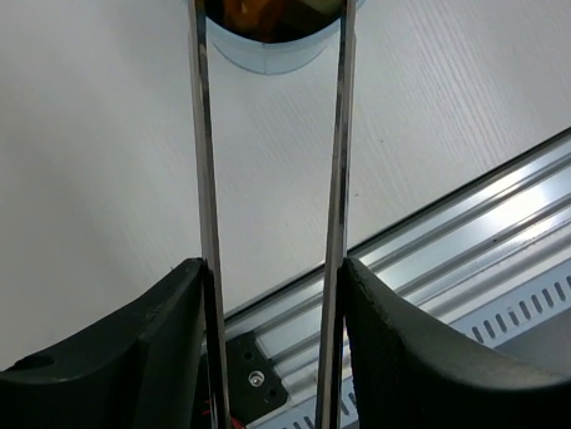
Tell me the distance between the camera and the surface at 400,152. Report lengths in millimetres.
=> 392
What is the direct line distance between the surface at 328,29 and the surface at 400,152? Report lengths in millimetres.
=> 182
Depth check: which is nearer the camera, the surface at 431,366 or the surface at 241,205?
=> surface at 431,366
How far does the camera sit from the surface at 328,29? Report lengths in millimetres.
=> 229
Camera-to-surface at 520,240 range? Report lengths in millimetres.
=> 409
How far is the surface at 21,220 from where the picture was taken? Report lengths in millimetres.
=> 389
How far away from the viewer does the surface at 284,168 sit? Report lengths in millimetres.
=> 391
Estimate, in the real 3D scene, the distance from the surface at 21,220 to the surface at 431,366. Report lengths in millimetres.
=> 397
